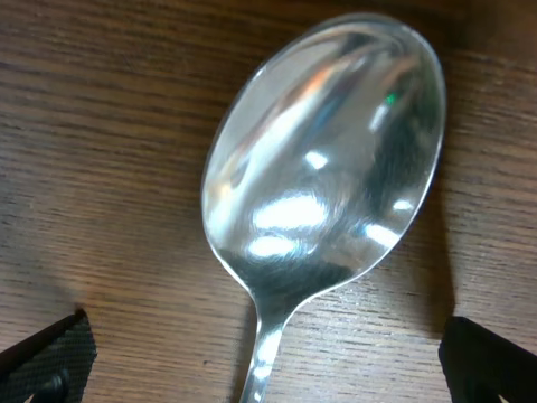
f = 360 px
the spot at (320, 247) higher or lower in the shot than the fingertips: higher
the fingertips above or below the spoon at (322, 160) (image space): below
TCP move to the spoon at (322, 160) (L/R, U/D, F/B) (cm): right 1, up 5, back 1
